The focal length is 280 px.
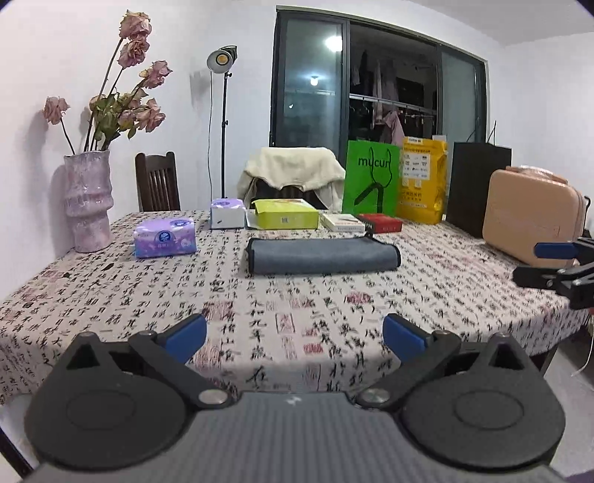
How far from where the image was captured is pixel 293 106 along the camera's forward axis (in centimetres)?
226.1

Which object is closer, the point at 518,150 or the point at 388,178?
the point at 388,178

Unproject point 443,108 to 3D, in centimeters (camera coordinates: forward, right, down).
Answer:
(234.4, 155.5, -145.4)

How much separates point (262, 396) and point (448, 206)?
117.1 centimetres

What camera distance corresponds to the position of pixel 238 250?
61.6cm

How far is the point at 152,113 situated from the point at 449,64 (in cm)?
312.9

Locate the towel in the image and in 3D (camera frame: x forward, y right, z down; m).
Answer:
(322, 256), at (0.518, 0.051, 0.017)

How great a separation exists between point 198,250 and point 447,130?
2.88m

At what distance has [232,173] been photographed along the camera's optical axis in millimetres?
2149

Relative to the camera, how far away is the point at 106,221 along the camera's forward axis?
0.59m

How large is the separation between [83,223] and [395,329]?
0.70 m

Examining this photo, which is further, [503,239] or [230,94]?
[230,94]

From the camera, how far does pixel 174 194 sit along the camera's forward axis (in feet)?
4.54

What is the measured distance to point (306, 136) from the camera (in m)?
2.38

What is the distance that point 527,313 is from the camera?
359mm

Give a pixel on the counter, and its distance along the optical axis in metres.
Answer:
[297,316], 0.377 metres

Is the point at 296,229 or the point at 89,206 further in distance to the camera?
the point at 296,229

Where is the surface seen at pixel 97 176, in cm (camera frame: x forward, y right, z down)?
(52.1, -47.0, -16.8)

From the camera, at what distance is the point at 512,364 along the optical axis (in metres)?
0.07
